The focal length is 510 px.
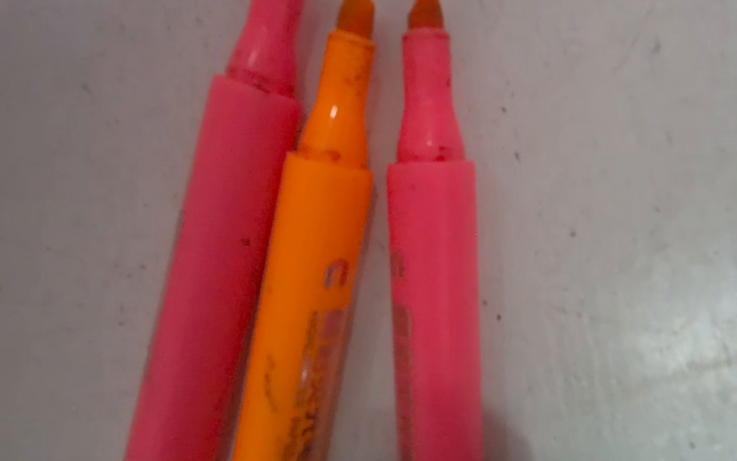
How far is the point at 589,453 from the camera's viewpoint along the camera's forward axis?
9.1 centimetres

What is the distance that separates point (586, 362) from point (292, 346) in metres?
0.052

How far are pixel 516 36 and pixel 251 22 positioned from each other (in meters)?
0.044

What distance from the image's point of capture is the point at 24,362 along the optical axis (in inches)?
4.55

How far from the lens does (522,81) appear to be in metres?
0.084

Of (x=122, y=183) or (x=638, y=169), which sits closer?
(x=638, y=169)

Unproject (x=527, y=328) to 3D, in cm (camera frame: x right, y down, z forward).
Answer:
(3.0, 1.7, 9.0)

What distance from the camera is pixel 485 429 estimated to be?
95mm

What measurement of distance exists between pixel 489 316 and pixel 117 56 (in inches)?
3.22

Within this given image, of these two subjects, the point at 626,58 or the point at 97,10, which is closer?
the point at 626,58

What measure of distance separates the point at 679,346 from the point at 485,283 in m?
0.037

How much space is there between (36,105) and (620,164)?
10.8cm

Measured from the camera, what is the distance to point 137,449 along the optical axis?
0.099 m

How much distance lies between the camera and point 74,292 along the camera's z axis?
0.111 metres

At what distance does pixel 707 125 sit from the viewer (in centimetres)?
7.7

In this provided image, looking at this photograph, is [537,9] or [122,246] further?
[122,246]

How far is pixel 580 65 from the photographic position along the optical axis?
0.268ft

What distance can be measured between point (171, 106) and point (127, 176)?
15 mm

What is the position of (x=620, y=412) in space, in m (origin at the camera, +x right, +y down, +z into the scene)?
(0.047, 0.031, 0.088)

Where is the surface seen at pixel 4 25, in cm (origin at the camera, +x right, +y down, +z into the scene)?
(-6.6, -3.6, 10.7)

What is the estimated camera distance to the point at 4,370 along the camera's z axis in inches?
4.60
